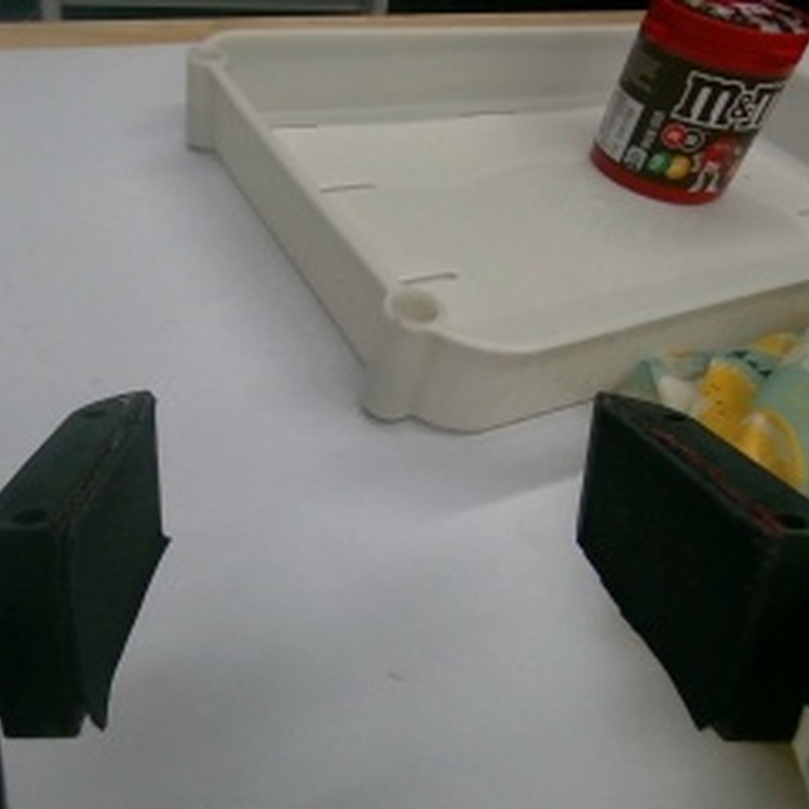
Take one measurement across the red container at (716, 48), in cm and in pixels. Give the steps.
Actual span ≈ 6.0 cm
Edges: (631, 57), (761, 122)
Apparent span = √((761 - 631)² + (122 - 57)²) = 145 px
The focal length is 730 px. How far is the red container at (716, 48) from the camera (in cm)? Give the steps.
Depth = focal length × actual span / apparent span = 730 × 6.0 / 145 = 30.2 cm
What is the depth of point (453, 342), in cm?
18.4
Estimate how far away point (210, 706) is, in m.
0.149
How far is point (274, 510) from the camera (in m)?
0.185
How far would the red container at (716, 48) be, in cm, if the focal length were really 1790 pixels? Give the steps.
Depth = focal length × actual span / apparent span = 1790 × 6.0 / 145 = 74.1 cm
